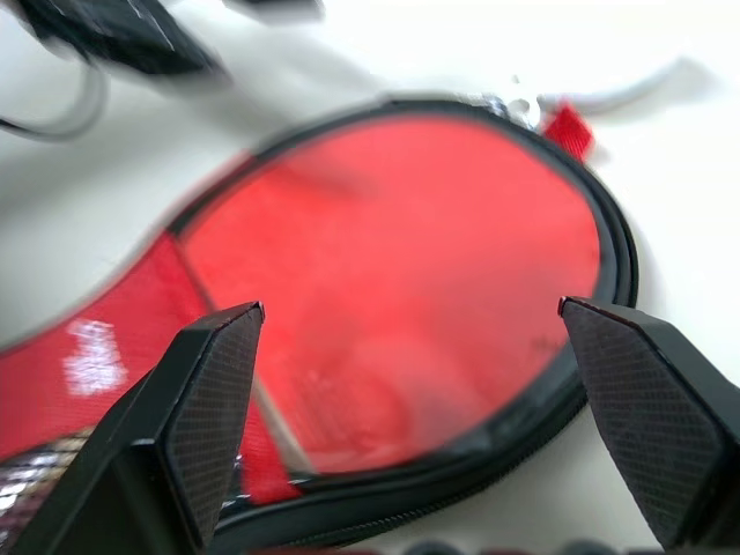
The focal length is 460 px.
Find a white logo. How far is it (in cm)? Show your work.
Location: (94, 370)
Edge pixels: (63, 362), (117, 350)
Size in the image = √((117 − 63)² + (362 − 350)²) = 55 px
Physical size ≈ 2.3 cm
Depth = focal length × physical size ÷ size in the image = 460 × 2.3 ÷ 55 = 19.2 cm
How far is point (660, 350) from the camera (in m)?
0.071
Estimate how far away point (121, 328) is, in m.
0.187
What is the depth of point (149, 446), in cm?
5.7
